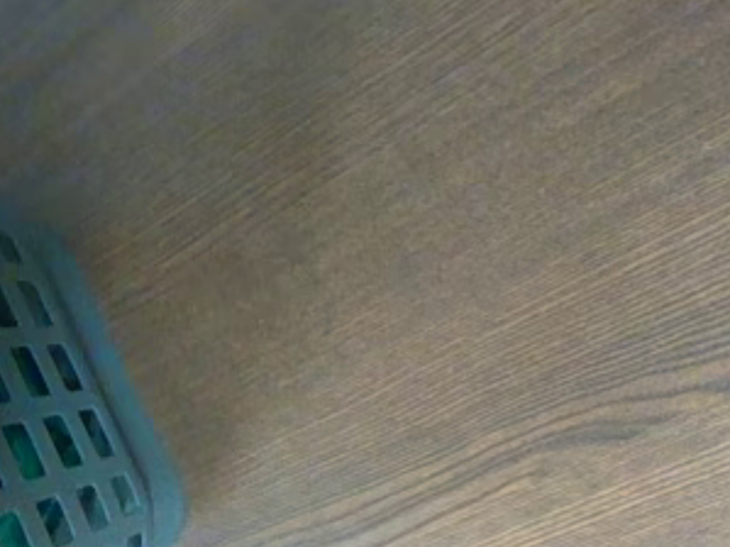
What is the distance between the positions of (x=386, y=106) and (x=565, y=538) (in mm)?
218

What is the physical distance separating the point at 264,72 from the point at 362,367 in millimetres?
155

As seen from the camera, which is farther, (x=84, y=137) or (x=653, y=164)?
(x=84, y=137)

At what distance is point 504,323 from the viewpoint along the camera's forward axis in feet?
1.178

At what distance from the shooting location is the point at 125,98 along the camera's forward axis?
0.446m

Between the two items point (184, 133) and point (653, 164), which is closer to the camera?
point (653, 164)

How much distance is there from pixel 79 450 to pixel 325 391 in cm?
11.8

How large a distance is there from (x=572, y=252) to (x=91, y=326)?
26.5 cm

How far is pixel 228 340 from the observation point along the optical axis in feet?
1.386

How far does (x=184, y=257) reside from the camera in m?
0.433

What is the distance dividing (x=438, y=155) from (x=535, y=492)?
0.532ft

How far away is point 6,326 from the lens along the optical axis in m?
0.402

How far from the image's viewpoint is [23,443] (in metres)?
0.364

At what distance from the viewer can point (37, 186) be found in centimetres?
47.4

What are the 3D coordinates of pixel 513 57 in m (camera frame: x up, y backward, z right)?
(0.097, -0.354, 0.067)

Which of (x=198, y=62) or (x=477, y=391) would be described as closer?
(x=477, y=391)

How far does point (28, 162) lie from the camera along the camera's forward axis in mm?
477

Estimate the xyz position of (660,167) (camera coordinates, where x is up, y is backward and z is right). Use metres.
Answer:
(0.046, -0.328, 0.126)

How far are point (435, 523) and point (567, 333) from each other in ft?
0.372

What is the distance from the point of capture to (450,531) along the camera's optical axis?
1.222 ft

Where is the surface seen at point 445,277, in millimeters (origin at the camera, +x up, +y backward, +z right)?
(-2, -370, 39)

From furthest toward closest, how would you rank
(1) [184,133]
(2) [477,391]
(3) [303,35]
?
1. (1) [184,133]
2. (3) [303,35]
3. (2) [477,391]

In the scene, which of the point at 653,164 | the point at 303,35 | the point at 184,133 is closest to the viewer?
the point at 653,164
